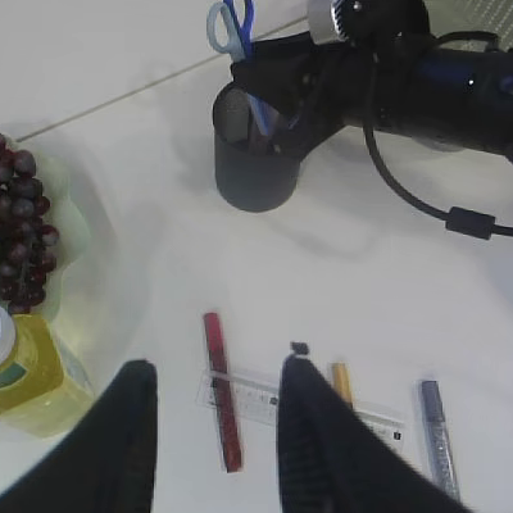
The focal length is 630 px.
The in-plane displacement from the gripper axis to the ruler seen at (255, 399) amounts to 4 cm right and 24 cm down.
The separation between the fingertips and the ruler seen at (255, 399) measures 42 cm.
